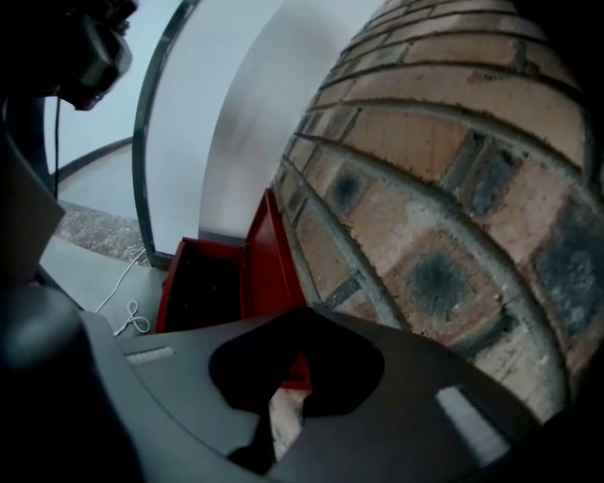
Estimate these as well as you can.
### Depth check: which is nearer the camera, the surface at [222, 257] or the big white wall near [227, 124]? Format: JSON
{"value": "big white wall near [227, 124]"}

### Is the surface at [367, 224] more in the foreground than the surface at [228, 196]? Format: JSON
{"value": true}

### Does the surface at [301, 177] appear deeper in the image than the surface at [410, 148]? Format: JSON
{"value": true}

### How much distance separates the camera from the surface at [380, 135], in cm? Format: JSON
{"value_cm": 9.6}

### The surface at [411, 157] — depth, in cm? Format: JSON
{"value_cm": 7.4}

